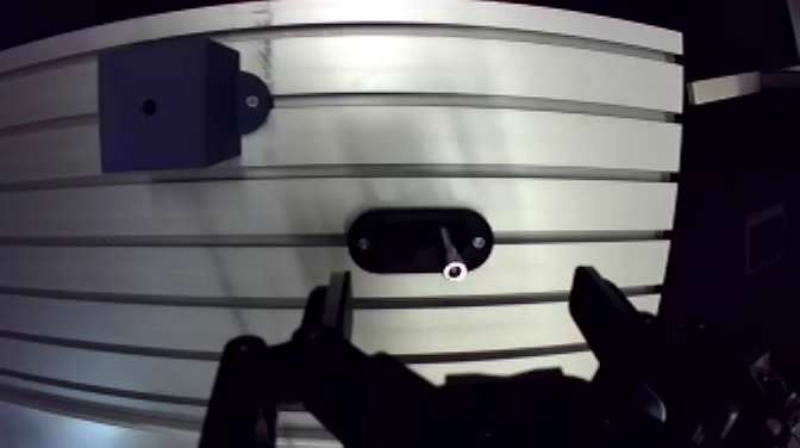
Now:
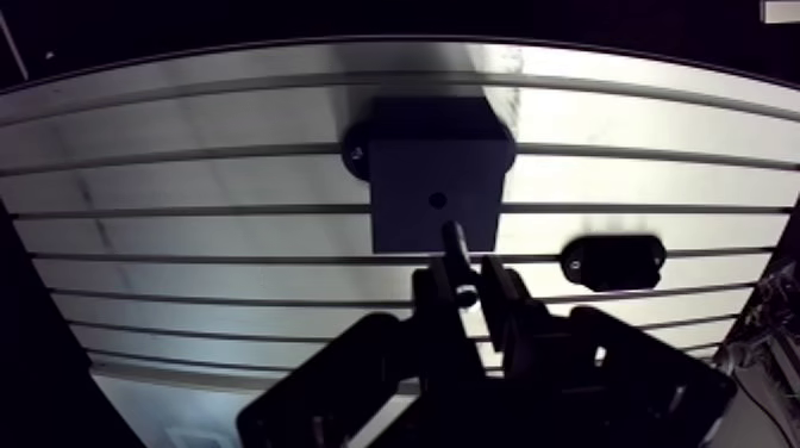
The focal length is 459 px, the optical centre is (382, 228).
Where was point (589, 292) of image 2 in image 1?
[404, 291]
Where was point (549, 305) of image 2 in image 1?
[357, 311]
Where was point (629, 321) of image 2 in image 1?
[477, 341]
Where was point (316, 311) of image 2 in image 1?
[111, 305]
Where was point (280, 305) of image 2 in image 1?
[82, 297]
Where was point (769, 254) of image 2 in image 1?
[666, 244]
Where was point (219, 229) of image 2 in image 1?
[36, 203]
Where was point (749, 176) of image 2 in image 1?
[590, 128]
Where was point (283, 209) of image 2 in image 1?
[81, 180]
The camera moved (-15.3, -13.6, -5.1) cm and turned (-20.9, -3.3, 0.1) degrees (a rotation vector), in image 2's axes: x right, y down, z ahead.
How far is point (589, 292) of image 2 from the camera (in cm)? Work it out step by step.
Match in image 1: (404, 291)
Lens distortion: too large to triangulate
Depth ≈ 38.5 cm
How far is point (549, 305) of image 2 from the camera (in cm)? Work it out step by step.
Match in image 1: (357, 311)
Lens distortion: too large to triangulate
Depth ≈ 40.0 cm
